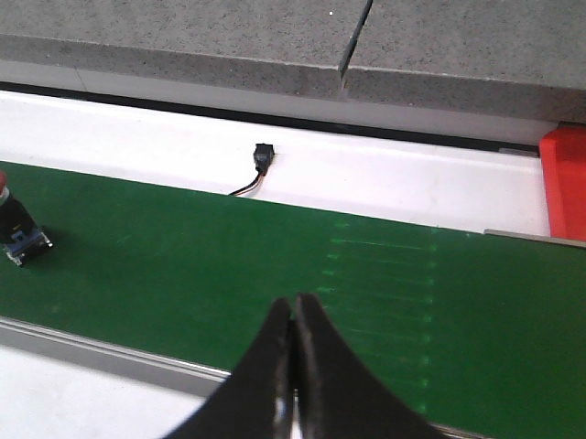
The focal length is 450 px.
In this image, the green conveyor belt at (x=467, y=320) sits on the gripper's right.
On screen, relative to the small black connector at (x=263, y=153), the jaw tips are lower.
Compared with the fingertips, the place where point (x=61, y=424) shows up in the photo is lower.
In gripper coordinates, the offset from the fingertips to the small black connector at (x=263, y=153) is 3.6 cm to the left, 4.7 cm down and 39.5 cm forward.
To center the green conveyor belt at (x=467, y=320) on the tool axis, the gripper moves 11.4 cm to the right and 10.6 cm down.
